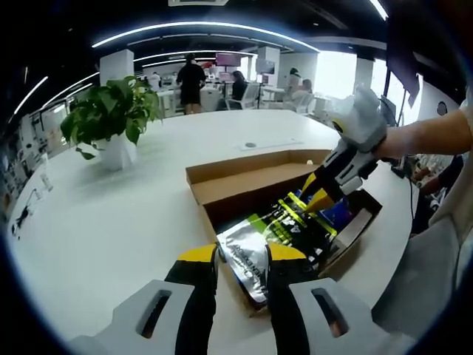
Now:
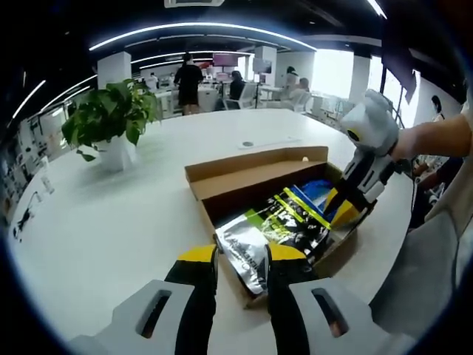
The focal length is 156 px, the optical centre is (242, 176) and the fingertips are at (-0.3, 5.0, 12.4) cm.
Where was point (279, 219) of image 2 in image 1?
[283, 225]
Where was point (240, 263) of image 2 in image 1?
[242, 270]
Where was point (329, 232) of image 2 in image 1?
[334, 239]
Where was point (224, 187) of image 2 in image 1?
[227, 191]
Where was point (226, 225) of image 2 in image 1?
[228, 231]
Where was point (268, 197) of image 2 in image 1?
[272, 202]
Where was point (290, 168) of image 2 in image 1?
[294, 171]
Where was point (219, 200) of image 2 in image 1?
[222, 205]
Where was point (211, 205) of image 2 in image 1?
[213, 210]
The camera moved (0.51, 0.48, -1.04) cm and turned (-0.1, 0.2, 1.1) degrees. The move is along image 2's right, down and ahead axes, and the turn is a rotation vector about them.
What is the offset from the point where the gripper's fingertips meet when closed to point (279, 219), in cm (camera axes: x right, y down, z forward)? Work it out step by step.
Same point in image 1: (283, 225)
Lens distortion: small
With the camera's turn undone = (283, 225) rotated by (0.1, -0.2, -1.1) degrees = (283, 224)
Shift in y = 224 - 219 = 5 px, too small to triangulate
Depth ~ 24.0 cm
Right of the camera ~ 6.0 cm
Down from the camera ~ 6.9 cm
From the fingertips = (right, down, depth) - fingertips = (6.0, 6.9, 24.0) - (-0.3, 5.0, 12.4) = (6.3, 1.9, 11.6) cm
Between the fingers? no
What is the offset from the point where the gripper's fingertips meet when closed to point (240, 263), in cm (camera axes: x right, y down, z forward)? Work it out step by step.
Same point in image 1: (242, 270)
Lens distortion: too large to triangulate
Depth ~ 19.3 cm
Right of the camera ~ -0.2 cm
Down from the camera ~ 12.1 cm
From the fingertips = (right, down, depth) - fingertips = (-0.2, 12.1, 19.3) - (-0.3, 5.0, 12.4) = (0.1, 7.1, 6.9) cm
Between the fingers? no
